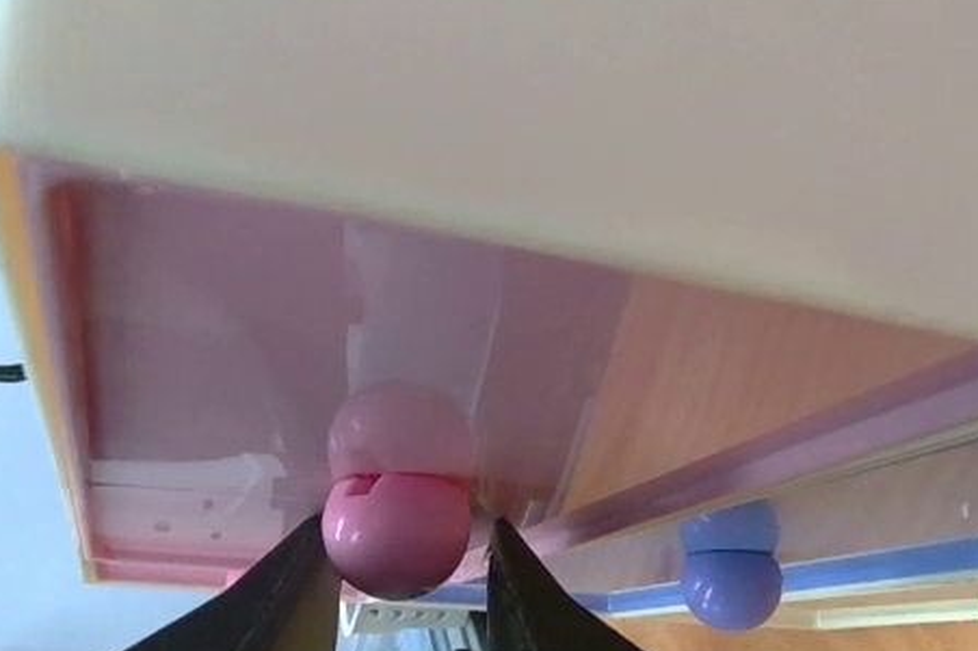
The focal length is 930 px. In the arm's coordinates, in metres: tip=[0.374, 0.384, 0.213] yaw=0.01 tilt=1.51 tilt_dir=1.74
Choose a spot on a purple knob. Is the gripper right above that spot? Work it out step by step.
Purple knob: pixel (730, 580)
Where the gripper would land: (406, 536)
Gap right in the picture: about -0.005 m, after correcting for the viewing angle (in raw pixels, the point is right of the landing spot)
Gap up in the picture: about 0.003 m
Picture right, in the arm's axes = (cos(yaw), sin(yaw)) = (cos(0.01), sin(0.01)) = (1.000, 0.010)
Picture up, in the arm's axes = (-sin(yaw), cos(yaw)) = (-0.010, 1.000)
Move = gap right * picture right + gap up * picture up = -0.005 * (1.000, 0.010) + 0.003 * (-0.010, 1.000) = (-0.005, 0.003) m
Target = tip + move = (0.374, 0.384) + (-0.005, 0.003) = (0.369, 0.387) m
Distance to move = sqrt((-0.005)^2 + 0.003^2) = 0.006 m
Lined up (within 0.02 m)? 0.006 < 0.02, so yes
